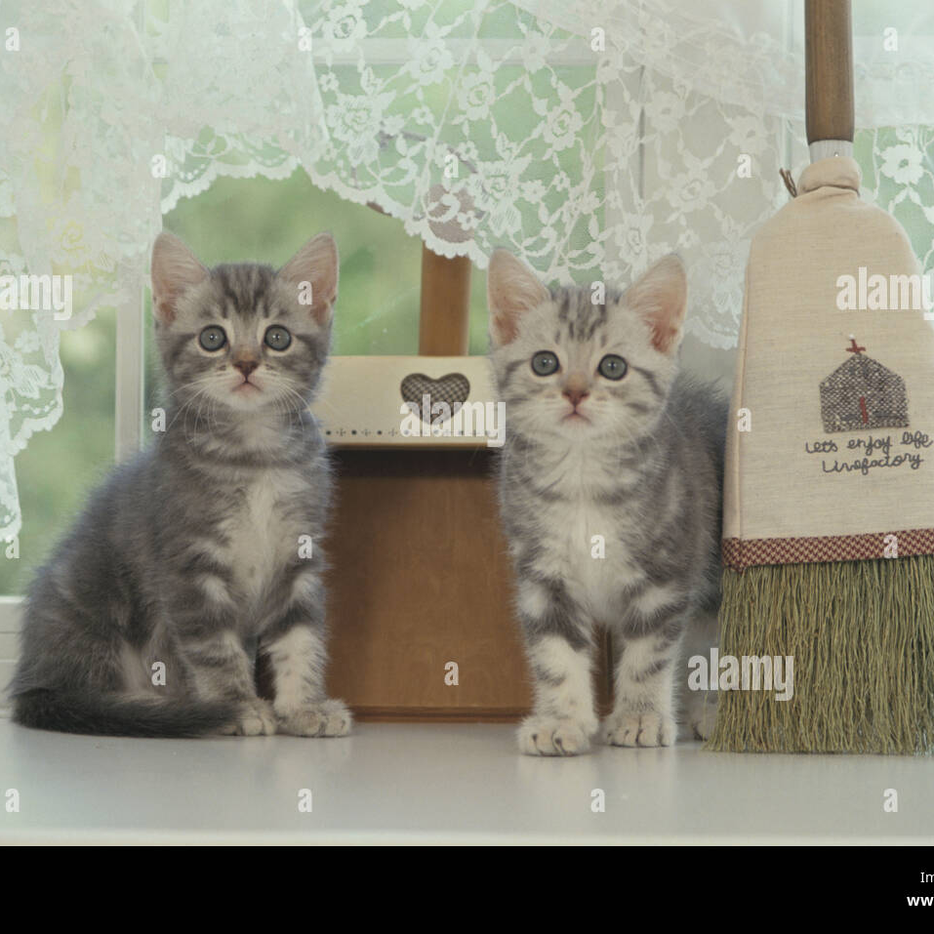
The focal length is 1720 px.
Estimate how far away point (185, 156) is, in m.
0.835
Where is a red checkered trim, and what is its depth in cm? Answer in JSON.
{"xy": [846, 548], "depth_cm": 76.3}
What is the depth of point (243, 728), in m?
0.800
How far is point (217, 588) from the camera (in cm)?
81.3
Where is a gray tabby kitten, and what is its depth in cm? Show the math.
Location: (606, 502)
Edges: (588, 288), (626, 745)
Size in pixels = sqrt((626 - 588)^2 + (745 - 288)^2) = 459 px
Actual size: about 21.0 cm
Distance = focal length * actual size / size in pixels = 1720 * 21.0 / 459 = 78.7 cm
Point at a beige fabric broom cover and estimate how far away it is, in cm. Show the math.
Location: (840, 392)
Edges: (825, 160), (851, 556)
Size in pixels = sqrt((851 - 825)^2 + (556 - 160)^2) = 397 px
Actual size: about 17.8 cm
Distance = focal length * actual size / size in pixels = 1720 * 17.8 / 397 = 77.1 cm
